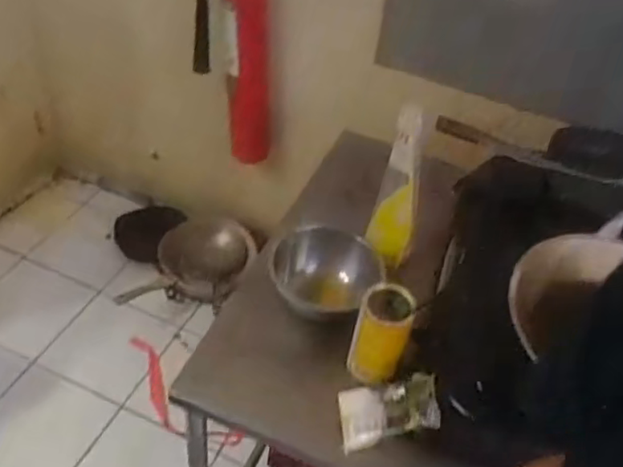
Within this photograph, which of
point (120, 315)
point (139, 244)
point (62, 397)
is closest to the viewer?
point (62, 397)

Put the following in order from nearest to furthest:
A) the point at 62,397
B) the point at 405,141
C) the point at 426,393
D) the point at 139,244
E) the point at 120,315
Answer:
the point at 426,393 → the point at 405,141 → the point at 62,397 → the point at 120,315 → the point at 139,244

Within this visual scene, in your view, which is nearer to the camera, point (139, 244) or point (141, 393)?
point (141, 393)

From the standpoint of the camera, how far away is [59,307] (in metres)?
2.056

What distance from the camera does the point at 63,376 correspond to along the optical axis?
1820 millimetres

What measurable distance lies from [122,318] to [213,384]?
3.824 feet

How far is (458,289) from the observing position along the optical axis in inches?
41.78

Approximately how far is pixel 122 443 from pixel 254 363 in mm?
920

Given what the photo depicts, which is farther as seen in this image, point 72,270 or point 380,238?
point 72,270

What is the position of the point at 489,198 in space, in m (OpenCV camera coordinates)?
(0.295, -0.058, 1.047)

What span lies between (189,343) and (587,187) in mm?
1346

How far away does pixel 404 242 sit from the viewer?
108.9cm

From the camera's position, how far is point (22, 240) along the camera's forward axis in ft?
7.088

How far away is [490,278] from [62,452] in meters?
1.296

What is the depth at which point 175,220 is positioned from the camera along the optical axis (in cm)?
227.5

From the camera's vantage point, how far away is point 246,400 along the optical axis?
35.41 inches

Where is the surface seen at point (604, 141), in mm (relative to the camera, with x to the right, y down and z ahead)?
(492, -154, 1059)

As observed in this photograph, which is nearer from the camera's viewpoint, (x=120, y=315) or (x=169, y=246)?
(x=120, y=315)

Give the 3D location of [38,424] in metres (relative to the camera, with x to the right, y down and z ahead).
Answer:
(-0.749, 0.524, 1.737)

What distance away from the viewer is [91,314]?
193.9 cm

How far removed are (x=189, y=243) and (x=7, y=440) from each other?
83.3 centimetres

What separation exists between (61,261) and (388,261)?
1437 mm

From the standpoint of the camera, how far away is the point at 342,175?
1268mm
